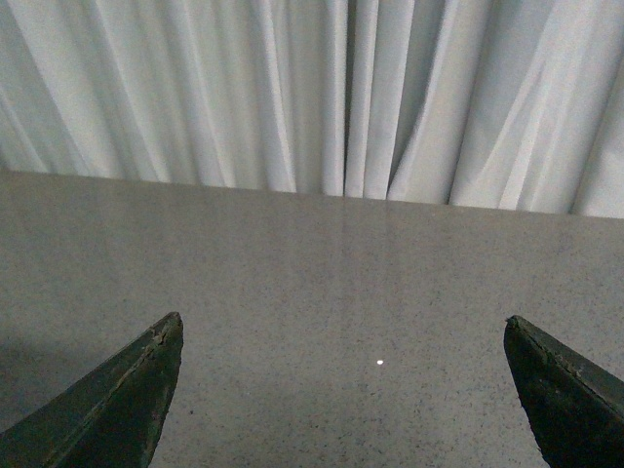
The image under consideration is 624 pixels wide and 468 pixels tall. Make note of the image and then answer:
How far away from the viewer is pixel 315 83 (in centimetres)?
59.9

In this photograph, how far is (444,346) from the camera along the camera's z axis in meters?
0.394

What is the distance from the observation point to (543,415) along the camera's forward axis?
84 millimetres

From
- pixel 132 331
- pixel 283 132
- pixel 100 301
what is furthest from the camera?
pixel 283 132

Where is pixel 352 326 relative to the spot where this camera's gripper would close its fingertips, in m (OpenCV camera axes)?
(0.036, 0.073, 0.322)

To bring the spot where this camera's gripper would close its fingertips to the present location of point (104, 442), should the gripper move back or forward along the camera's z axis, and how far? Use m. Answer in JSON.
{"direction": "back", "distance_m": 0.033}

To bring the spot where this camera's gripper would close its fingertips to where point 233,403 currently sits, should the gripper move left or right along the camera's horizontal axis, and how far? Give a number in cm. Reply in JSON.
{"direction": "left", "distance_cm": 7.8}

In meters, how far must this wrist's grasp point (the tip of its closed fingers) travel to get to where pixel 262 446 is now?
0.260

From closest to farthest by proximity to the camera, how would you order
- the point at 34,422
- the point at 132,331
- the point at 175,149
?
the point at 34,422
the point at 132,331
the point at 175,149

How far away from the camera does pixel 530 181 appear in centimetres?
59.4

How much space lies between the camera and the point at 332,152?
63.9cm

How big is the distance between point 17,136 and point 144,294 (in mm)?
571

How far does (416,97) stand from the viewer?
0.558 metres

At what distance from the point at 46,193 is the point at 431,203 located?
711 mm

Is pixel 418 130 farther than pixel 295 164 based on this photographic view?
No

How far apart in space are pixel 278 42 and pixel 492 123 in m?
0.328

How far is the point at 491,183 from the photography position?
0.592 m

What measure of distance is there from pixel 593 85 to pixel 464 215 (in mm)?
238

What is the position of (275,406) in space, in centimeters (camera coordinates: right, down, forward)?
(-3.3, 14.8, 34.2)

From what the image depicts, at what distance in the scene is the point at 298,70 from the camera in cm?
59.7

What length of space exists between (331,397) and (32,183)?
0.757 m

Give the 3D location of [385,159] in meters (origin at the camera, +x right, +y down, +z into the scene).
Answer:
(0.118, -0.127, 0.623)

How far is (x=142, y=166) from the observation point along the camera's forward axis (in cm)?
74.9

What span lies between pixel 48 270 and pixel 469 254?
1.879 feet

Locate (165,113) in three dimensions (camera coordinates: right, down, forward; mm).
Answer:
(-265, -225, 696)

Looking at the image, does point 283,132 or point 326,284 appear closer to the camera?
point 326,284
